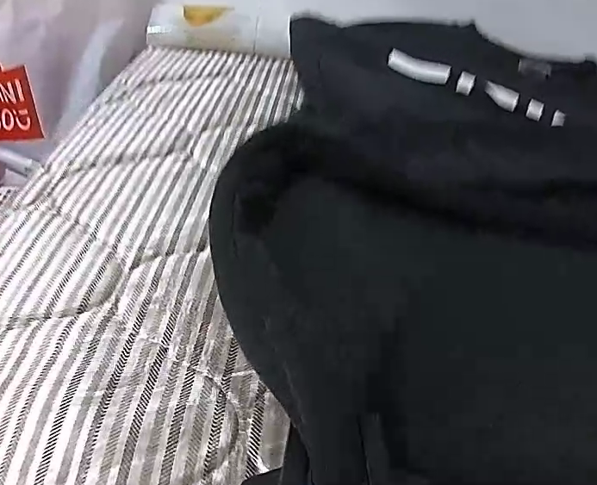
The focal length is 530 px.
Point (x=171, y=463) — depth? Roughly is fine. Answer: Approximately 20 centimeters.
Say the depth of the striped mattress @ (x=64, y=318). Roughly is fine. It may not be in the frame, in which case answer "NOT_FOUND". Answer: Approximately 25 centimeters.
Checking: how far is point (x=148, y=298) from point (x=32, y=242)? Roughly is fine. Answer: Approximately 9 centimeters.
